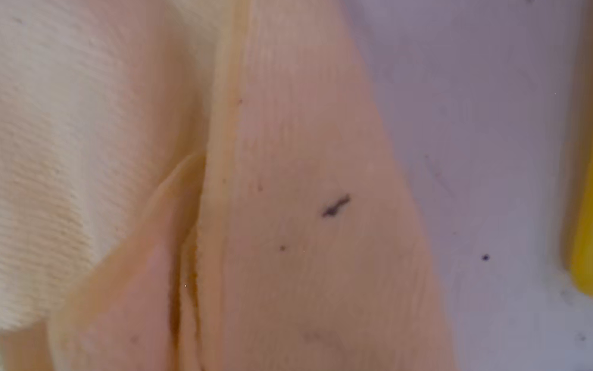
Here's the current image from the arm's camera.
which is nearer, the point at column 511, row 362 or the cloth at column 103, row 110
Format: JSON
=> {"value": "cloth at column 103, row 110"}
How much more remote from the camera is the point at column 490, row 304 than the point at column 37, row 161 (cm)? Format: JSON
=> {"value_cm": 3.7}
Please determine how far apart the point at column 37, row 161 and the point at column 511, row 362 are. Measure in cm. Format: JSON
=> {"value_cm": 14.0}
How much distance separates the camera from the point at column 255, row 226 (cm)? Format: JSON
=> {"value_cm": 9.5}
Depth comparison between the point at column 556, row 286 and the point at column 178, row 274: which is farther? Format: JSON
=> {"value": "point at column 556, row 286"}
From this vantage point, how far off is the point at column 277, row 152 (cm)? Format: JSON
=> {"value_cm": 9.9}
